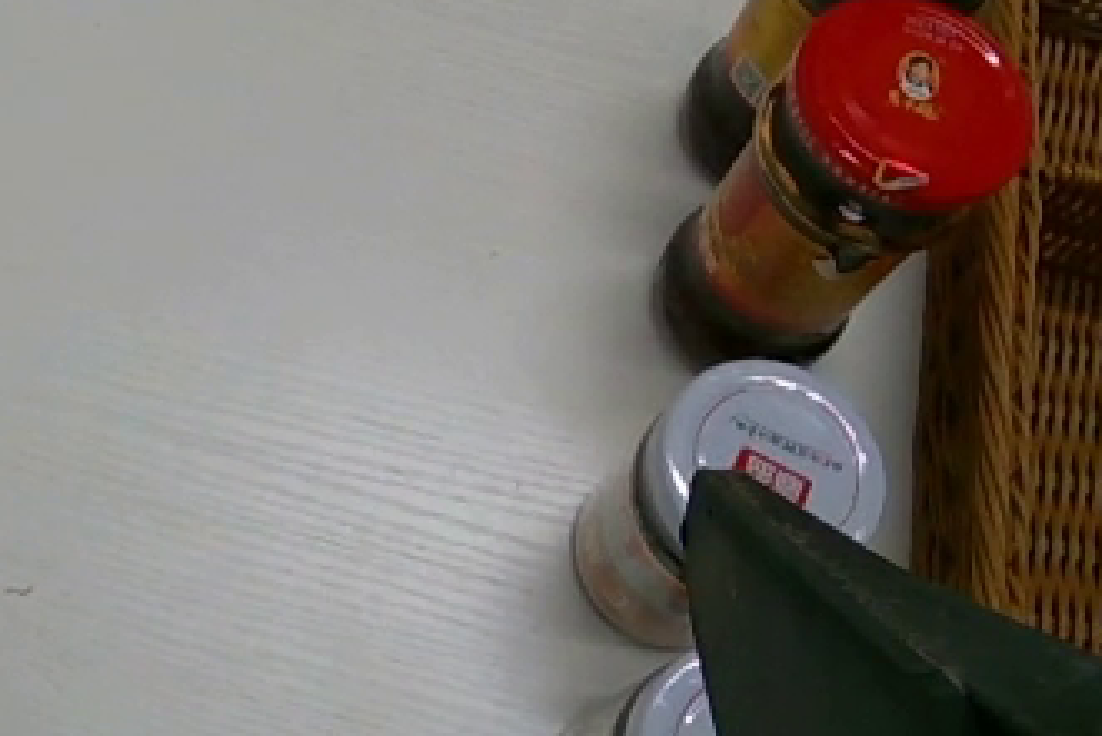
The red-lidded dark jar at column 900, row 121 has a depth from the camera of 33.8 centimetres.
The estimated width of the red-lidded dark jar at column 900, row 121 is 5.4 centimetres.
